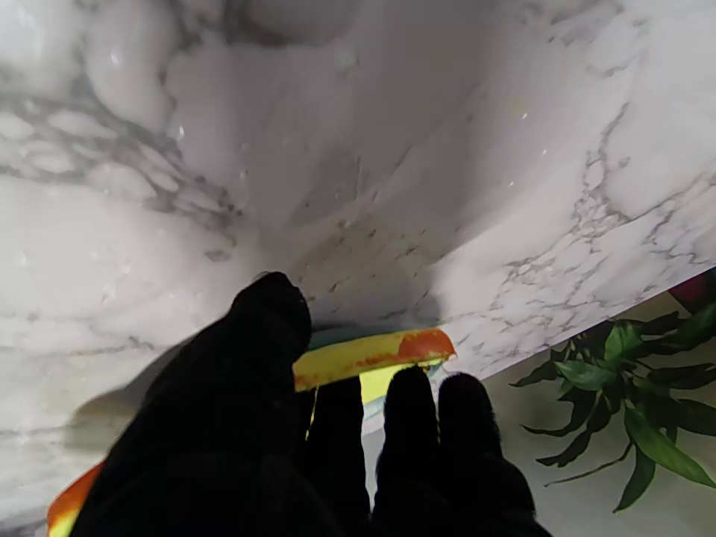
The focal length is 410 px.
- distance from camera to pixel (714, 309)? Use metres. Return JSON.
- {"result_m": 0.644}
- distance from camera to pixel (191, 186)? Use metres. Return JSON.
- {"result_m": 0.094}
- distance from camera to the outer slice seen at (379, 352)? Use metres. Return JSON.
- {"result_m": 0.158}
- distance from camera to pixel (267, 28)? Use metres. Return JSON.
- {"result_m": 0.074}
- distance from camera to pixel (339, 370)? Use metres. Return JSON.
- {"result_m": 0.148}
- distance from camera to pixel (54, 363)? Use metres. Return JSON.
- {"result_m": 0.127}
